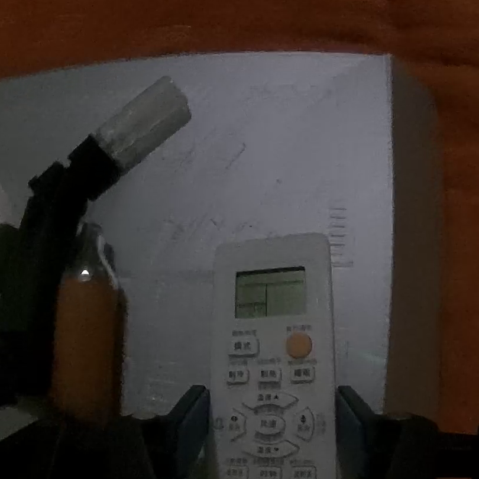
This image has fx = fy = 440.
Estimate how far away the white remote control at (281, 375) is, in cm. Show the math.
Physical span ≈ 3.8 cm
Opposite edges: (211, 377), (333, 374)
Apparent span = √((333 − 211)² + (377 − 374)²) = 122 px
Distance from the camera = focal length × physical span / apparent span = 440 × 3.8 / 122 = 13.7 cm
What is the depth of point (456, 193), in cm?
19.6
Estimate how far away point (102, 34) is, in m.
0.226
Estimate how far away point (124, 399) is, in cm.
16.5
